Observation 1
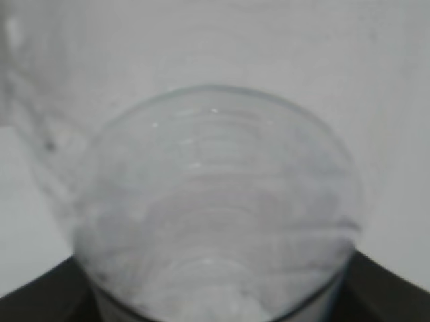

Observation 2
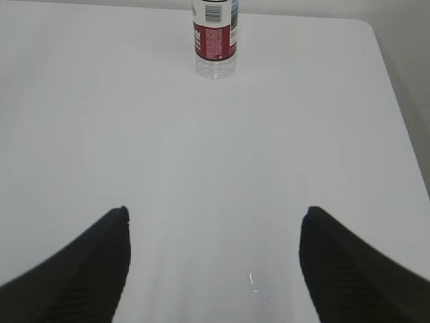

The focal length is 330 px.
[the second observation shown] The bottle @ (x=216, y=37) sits 45.2 centimeters from the camera.
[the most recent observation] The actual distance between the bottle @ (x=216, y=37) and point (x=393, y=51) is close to 40.2 centimeters.
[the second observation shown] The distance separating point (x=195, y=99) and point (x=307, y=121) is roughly 16.2 centimeters.
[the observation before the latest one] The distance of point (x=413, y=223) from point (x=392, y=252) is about 4.0 centimeters.
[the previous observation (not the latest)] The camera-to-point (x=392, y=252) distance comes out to 35.2 centimeters.
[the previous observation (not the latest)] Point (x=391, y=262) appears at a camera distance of 35.4 centimeters.
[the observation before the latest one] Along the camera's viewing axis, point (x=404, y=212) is 34.0 centimeters out.
